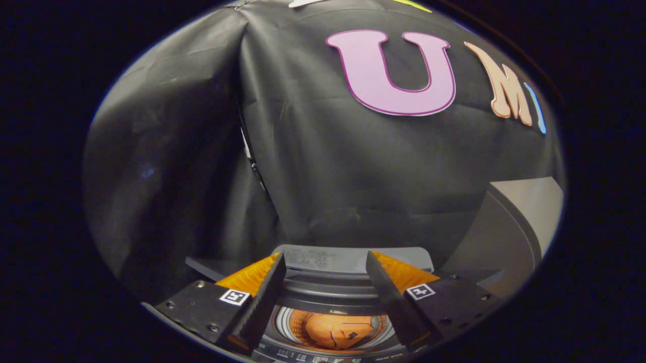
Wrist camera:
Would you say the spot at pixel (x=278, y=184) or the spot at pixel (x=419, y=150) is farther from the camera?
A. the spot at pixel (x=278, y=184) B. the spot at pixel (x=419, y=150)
A
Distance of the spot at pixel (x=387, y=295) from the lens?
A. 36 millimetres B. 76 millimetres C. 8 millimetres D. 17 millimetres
B
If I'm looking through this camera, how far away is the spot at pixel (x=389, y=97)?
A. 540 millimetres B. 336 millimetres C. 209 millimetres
C
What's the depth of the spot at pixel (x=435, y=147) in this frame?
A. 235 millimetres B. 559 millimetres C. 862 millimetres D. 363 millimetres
A
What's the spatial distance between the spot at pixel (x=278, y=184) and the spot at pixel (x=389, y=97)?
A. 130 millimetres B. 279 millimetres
B
